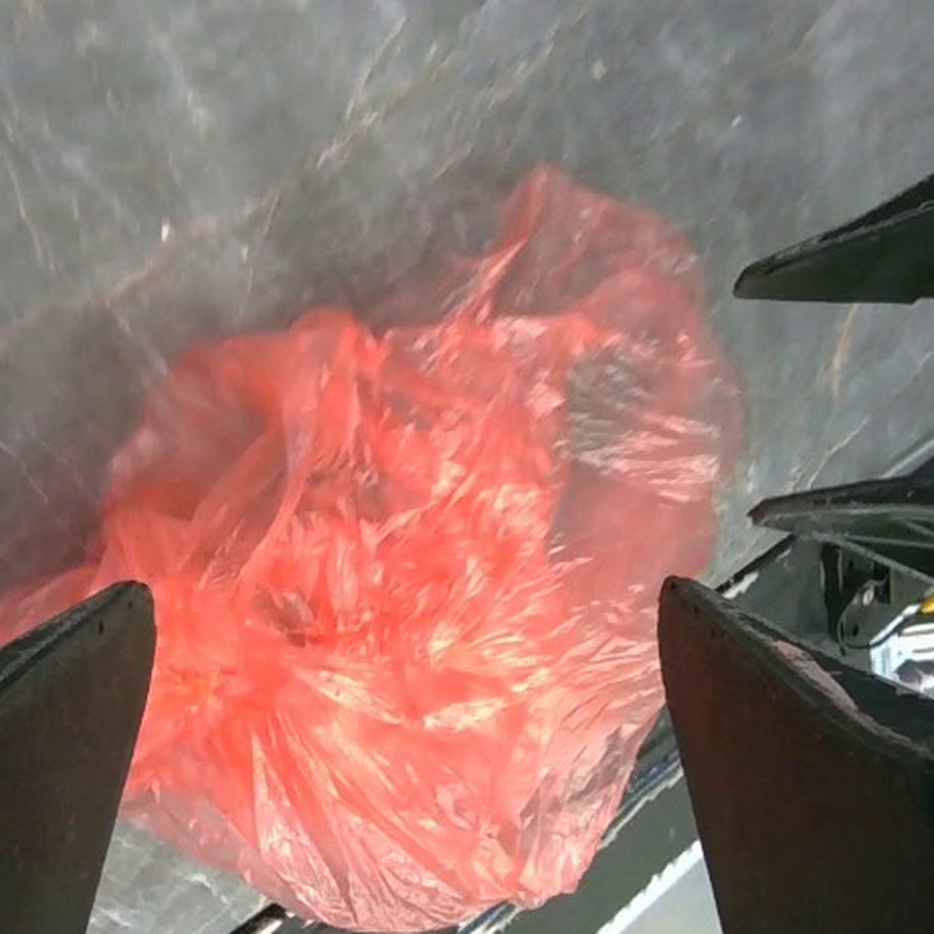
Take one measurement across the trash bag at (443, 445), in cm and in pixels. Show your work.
Physical size ~ 22.2 cm
Endpoints: (222, 865), (580, 188)
Size in pixels = sqrt((580 - 222)**2 + (865 - 188)**2) = 766 px
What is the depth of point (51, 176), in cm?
21.3
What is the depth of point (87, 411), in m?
0.228
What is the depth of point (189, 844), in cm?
23.0
